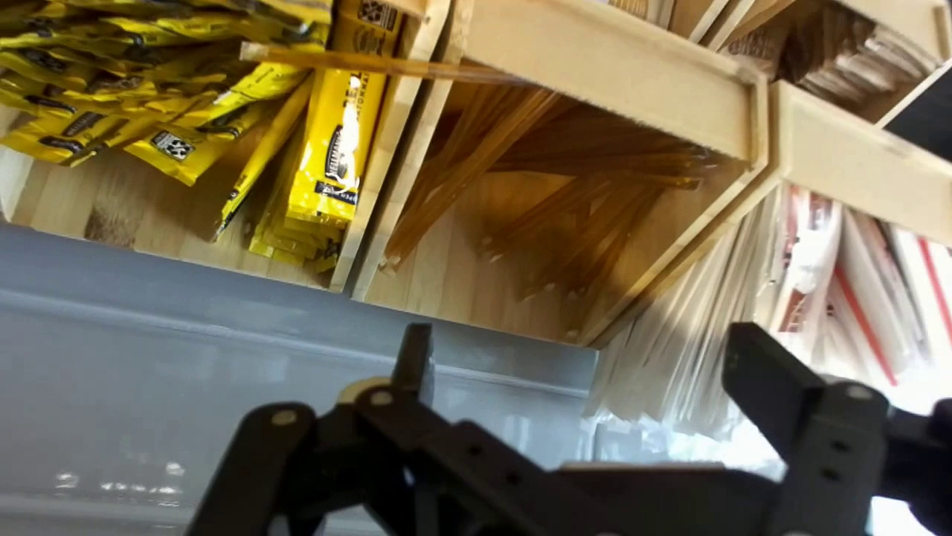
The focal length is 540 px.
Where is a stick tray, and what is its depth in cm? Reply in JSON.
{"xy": [610, 67], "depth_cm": 24.0}
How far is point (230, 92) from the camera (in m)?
0.216
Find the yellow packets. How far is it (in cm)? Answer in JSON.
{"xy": [187, 97], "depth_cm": 21.9}
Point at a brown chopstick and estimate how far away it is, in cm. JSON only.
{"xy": [394, 65], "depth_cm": 20.4}
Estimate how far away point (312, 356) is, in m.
0.342
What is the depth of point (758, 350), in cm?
14.1
